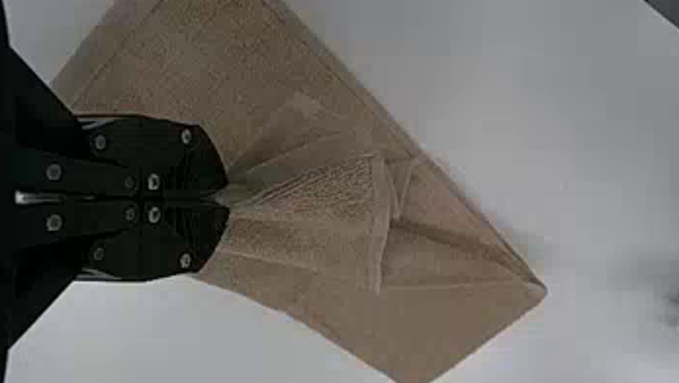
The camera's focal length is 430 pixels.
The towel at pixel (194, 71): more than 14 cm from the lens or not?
Yes.
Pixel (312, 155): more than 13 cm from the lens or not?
Yes.
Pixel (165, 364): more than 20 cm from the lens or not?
Yes.
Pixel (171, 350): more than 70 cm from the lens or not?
No.
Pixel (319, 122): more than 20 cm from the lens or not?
Yes.
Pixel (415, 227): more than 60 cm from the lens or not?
No.
